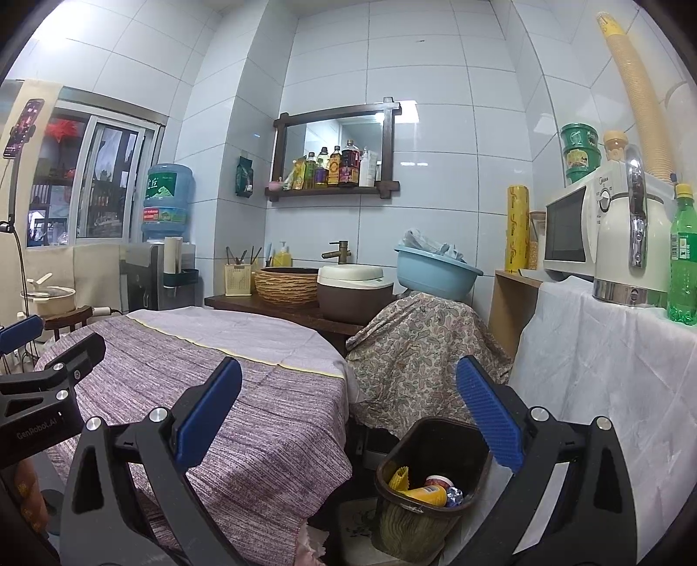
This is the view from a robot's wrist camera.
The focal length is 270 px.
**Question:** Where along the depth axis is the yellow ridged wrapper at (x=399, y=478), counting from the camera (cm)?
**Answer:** approx. 47.9 cm

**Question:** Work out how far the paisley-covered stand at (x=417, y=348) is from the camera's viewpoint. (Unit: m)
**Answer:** approx. 0.826 m

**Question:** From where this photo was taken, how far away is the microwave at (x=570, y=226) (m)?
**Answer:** approx. 0.526 m

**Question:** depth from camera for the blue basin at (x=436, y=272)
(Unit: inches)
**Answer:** approx. 34.1 in

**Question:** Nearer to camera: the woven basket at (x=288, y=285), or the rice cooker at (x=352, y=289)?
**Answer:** the rice cooker

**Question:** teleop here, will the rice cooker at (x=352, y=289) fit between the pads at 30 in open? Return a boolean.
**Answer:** true

